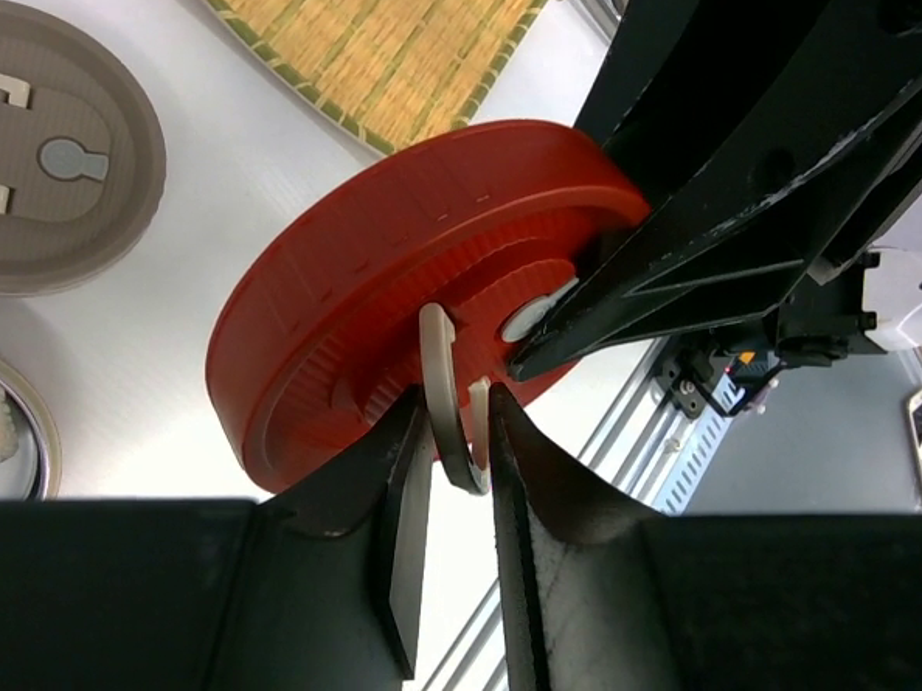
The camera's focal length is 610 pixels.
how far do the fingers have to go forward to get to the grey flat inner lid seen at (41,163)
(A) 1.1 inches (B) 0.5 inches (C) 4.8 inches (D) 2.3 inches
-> (C) 4.8 inches
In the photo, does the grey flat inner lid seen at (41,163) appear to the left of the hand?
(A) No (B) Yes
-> (B) Yes
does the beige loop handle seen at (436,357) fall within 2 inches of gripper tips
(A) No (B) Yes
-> (B) Yes
